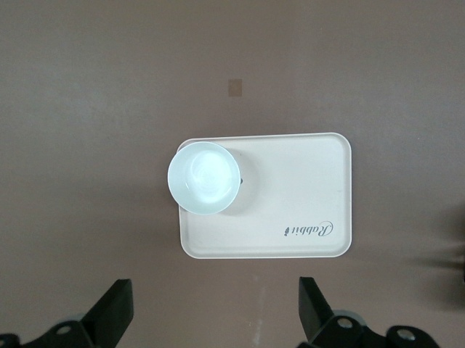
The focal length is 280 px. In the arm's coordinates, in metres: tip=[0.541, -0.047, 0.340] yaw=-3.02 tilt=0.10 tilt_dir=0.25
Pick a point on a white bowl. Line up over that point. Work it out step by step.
White bowl: at (204, 174)
Going straight down, the gripper lands at: (247, 192)
Offset right in the picture ~ -0.073 m
Offset up in the picture ~ 0.035 m
Picture right, in the arm's axes = (cos(yaw), sin(yaw)) = (cos(-3.02), sin(-3.02)) = (-0.993, -0.121)
Picture up, in the arm's axes = (-sin(yaw), cos(yaw)) = (0.121, -0.993)
Move = offset right * picture right + offset up * picture up = -0.073 * (-0.993, -0.121) + 0.035 * (0.121, -0.993) = (0.077, -0.026) m
New position = tip + move = (0.541, -0.047) + (0.077, -0.026) = (0.618, -0.073) m
Distance to move = sqrt(0.077**2 + (-0.026)**2) = 0.081 m
Lined up before the move (within 0.02 m)? 0.081 >= 0.02, so no
